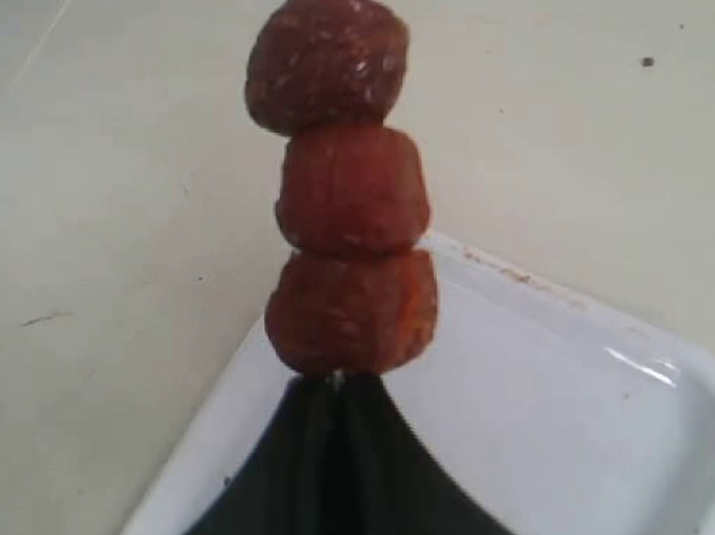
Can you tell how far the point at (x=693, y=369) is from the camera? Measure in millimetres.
203 millimetres, roughly.
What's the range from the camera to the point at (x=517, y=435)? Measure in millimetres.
That's 230 millimetres.
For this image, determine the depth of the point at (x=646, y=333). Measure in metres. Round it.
It's about 0.21 metres away.
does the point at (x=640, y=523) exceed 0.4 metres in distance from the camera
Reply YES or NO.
NO
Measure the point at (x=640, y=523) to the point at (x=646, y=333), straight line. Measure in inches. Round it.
~2 inches
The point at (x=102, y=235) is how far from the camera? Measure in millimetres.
About 459 millimetres.
